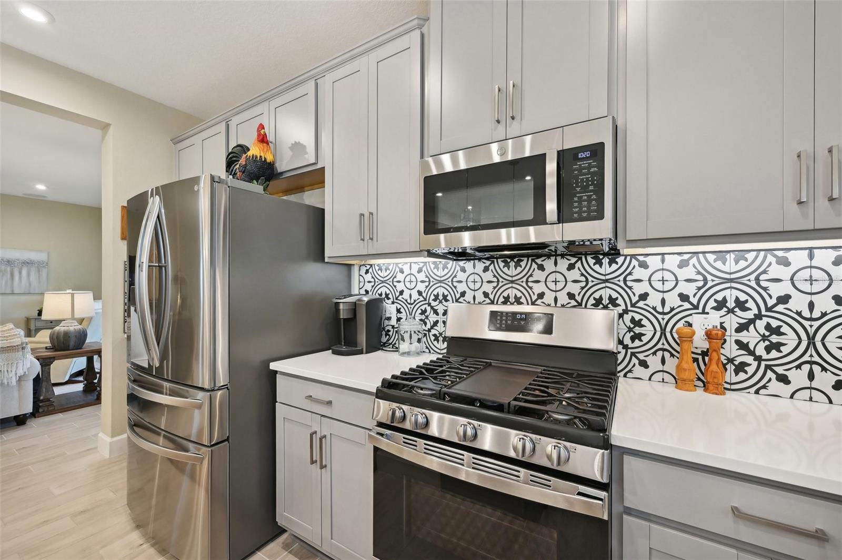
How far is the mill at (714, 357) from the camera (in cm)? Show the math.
Edges: (714, 327), (714, 394)
Actual size ≈ 24.8 cm
Apparent size = 394 - 327 = 67 px
Focal length ≈ 330 px
Distance = focal length · actual size / apparent size = 330 · 24.8 / 67 = 122.1 cm
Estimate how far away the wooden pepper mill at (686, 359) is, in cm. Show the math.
Edges: (686, 326), (685, 391)
Actual size ≈ 24.8 cm
Apparent size = √((686 - 685)² + (391 - 326)²) = 65 px
Distance = focal length · actual size / apparent size = 330 · 24.8 / 65 = 125.9 cm
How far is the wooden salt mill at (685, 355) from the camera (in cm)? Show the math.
Edges: (686, 326), (685, 391)
Actual size ≈ 24.8 cm
Apparent size = √((686 - 685)² + (391 - 326)²) = 65 px
Distance = focal length · actual size / apparent size = 330 · 24.8 / 65 = 125.9 cm
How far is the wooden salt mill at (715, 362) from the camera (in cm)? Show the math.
Edges: (714, 327), (714, 395)
Actual size ≈ 24.9 cm
Apparent size = 395 - 327 = 68 px
Distance = focal length · actual size / apparent size = 330 · 24.9 / 68 = 120.8 cm
